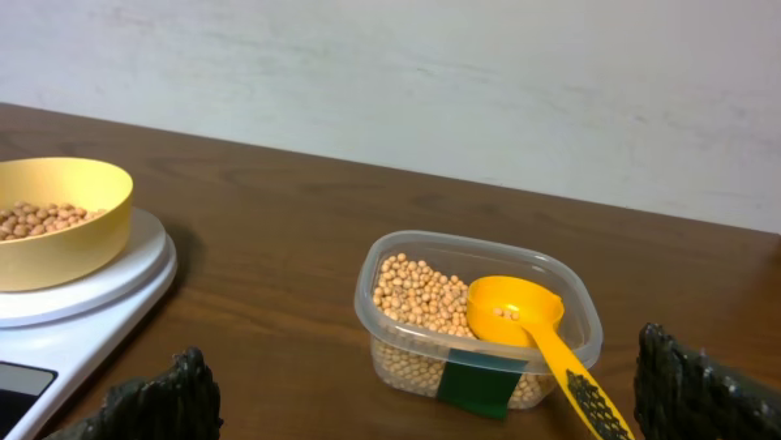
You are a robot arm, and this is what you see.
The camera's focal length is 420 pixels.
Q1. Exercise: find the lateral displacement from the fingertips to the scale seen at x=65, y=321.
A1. Roughly 223 millimeters to the left for the scale seen at x=65, y=321.

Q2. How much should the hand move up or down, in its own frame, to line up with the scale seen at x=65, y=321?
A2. For the arm to point straight at the scale seen at x=65, y=321, its up/down shift in the end effector's frame is 92 millimeters down.

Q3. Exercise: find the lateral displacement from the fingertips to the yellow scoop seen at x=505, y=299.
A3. Roughly 66 millimeters to the right for the yellow scoop seen at x=505, y=299.

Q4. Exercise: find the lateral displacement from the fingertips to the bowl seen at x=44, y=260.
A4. Roughly 221 millimeters to the left for the bowl seen at x=44, y=260.

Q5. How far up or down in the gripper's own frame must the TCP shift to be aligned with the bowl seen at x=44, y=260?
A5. The gripper's vertical error to the bowl seen at x=44, y=260, expressed in its own frame, is 48 millimeters down.

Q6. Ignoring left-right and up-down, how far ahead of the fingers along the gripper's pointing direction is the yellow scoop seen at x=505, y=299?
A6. It's 189 millimeters.

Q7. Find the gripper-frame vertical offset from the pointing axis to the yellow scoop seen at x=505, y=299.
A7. For the arm to point straight at the yellow scoop seen at x=505, y=299, its up/down shift in the end effector's frame is 101 millimeters down.

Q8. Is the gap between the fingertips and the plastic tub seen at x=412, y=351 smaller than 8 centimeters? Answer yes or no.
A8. no

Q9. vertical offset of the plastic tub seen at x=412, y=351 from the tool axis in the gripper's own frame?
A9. In the end effector's frame, the vertical correction needed to align with the plastic tub seen at x=412, y=351 is 93 millimeters down.

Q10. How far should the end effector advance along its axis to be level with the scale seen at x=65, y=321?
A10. 147 millimeters more.

